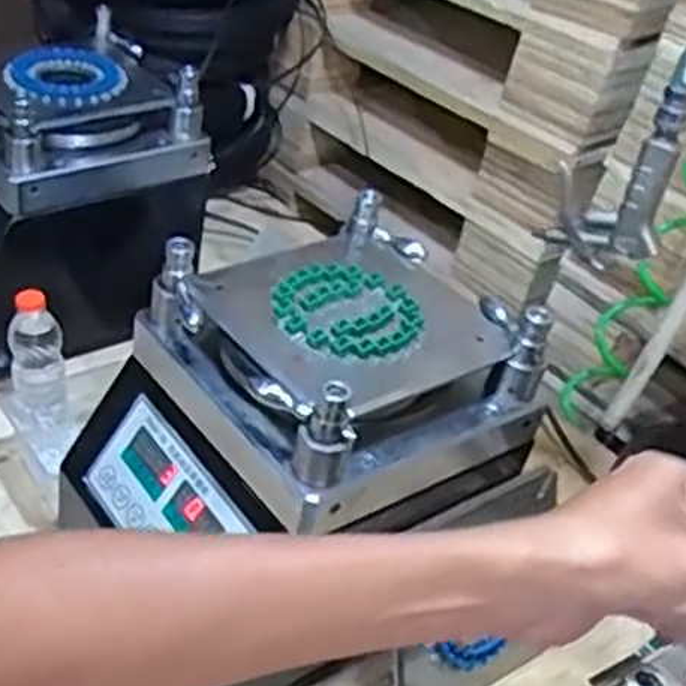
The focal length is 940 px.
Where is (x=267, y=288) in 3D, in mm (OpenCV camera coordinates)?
(-56, -39, 678)

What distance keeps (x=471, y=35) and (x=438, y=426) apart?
0.758 m

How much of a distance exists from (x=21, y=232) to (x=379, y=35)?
2.073 ft

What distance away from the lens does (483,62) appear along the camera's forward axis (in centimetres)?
124.6

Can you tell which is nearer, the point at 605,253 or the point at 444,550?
the point at 444,550

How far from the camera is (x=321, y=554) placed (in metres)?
0.383

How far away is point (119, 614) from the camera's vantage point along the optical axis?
34.4 cm

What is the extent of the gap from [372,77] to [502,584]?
45.66 inches

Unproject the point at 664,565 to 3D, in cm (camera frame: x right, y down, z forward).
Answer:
(13.0, 9.3, 41.5)

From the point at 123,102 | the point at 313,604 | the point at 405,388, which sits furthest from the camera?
the point at 123,102

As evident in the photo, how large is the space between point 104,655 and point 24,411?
0.599m

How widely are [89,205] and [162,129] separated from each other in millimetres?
107

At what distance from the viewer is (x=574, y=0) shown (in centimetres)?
108.1

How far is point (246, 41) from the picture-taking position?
123.6 centimetres

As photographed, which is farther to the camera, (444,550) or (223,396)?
(223,396)

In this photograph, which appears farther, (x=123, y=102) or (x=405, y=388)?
(x=123, y=102)

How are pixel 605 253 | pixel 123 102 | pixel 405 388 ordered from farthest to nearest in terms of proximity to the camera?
pixel 123 102 → pixel 605 253 → pixel 405 388

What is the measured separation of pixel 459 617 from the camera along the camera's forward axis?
402mm

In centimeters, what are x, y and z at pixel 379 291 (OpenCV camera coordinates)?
(2.4, -3.7, 69.7)

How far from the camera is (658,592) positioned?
42.0cm

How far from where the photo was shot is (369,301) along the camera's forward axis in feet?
2.233

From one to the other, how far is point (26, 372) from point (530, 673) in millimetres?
526

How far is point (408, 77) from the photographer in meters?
1.303
